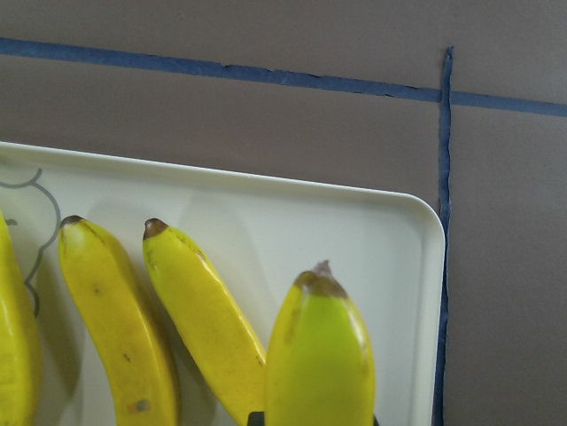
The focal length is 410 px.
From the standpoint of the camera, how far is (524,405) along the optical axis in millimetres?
312

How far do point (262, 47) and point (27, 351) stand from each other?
0.750ft

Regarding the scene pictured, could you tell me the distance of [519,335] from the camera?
314mm

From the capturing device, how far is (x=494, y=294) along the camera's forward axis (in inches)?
12.22

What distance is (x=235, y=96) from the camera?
0.273 m

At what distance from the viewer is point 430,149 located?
0.303 meters

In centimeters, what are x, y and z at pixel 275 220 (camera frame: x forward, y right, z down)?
(27.4, -0.5, 0.3)

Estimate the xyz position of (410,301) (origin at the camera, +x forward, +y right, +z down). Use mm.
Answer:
(291, 89, 61)

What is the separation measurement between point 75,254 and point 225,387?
0.110 meters

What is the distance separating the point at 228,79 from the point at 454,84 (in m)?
0.170

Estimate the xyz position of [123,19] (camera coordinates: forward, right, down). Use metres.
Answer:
(0.259, -0.101, -0.123)

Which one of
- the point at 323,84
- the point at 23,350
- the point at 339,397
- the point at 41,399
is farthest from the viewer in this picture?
the point at 323,84

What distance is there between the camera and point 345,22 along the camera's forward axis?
29.2 centimetres

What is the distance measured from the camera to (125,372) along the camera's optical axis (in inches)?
8.61

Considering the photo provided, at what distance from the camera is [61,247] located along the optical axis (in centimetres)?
21.8

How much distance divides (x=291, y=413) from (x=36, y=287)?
19.1 centimetres

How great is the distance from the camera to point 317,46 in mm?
286

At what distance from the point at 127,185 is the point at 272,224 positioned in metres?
0.094

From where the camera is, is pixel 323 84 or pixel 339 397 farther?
pixel 323 84

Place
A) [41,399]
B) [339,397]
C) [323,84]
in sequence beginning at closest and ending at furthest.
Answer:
[339,397], [41,399], [323,84]

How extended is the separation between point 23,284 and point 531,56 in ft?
1.286

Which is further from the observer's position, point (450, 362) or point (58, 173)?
point (450, 362)

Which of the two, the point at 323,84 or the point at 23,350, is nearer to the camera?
the point at 23,350
